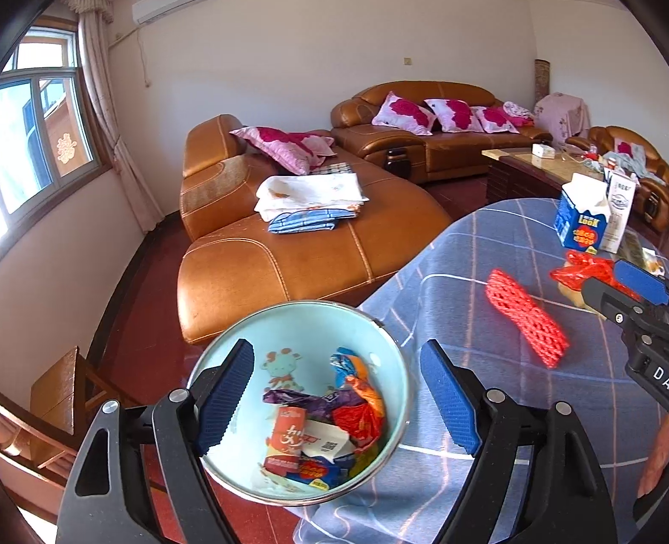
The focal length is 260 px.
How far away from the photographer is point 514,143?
1.739 meters

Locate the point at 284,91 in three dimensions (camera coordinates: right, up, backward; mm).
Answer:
(-453, 1631, -1943)

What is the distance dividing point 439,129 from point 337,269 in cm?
193.7

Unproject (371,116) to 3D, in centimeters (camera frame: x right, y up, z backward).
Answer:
(30.6, 129.6, -190.9)

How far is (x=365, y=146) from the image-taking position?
157.3 cm

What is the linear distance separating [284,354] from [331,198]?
667 millimetres

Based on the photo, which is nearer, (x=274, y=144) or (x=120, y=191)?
(x=274, y=144)

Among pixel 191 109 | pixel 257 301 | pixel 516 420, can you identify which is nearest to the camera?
pixel 516 420

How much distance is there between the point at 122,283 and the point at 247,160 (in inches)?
53.52

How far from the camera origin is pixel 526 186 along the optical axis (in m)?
1.030

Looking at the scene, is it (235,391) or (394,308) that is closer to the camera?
(235,391)

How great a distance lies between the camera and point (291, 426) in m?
0.284

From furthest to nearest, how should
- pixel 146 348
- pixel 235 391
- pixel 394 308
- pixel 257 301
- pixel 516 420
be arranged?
pixel 146 348 > pixel 257 301 > pixel 394 308 > pixel 235 391 > pixel 516 420

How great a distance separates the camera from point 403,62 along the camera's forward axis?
1.997 metres

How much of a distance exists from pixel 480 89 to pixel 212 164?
2.882 meters

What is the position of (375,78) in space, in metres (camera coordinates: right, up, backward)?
(0.402, 1.906, -2.060)

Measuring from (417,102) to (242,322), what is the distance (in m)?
2.482

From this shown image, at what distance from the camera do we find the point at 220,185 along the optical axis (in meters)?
0.972

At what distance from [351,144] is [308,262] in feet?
4.381

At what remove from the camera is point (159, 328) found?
1191 millimetres

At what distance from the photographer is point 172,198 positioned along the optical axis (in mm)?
2119

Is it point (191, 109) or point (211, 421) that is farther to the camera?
point (191, 109)

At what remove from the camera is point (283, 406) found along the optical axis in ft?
1.049
